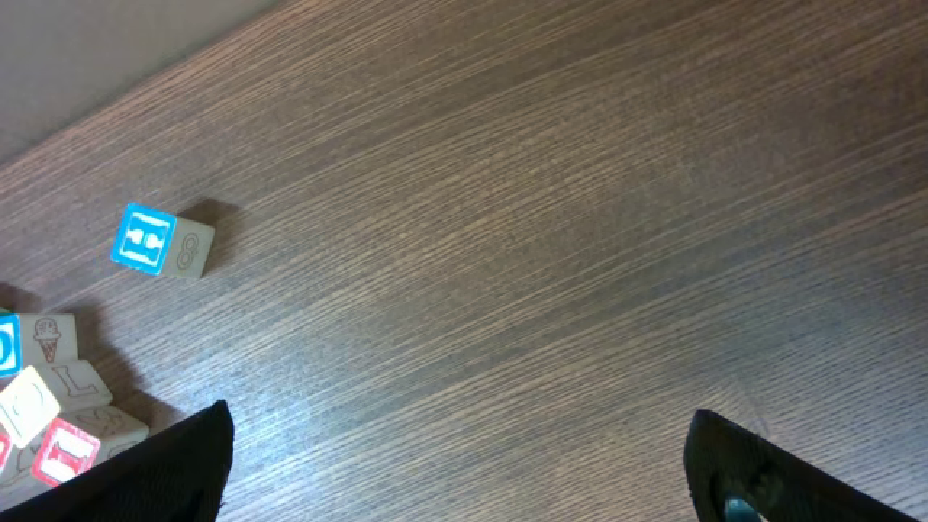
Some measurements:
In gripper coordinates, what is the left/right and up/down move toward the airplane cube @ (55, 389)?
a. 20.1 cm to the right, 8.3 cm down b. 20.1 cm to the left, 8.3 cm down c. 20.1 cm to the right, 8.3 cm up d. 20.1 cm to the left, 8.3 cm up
b
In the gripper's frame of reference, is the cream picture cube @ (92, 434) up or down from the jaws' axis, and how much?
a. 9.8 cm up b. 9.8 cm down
b
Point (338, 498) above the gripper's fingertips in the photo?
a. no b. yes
a
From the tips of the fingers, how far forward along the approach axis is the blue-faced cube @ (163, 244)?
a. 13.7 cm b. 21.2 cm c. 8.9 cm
a
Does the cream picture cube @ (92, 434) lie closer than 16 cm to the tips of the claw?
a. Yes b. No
b
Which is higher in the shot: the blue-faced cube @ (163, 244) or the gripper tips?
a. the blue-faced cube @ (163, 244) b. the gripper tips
a
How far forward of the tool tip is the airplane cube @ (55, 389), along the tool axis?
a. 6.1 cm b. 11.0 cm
b
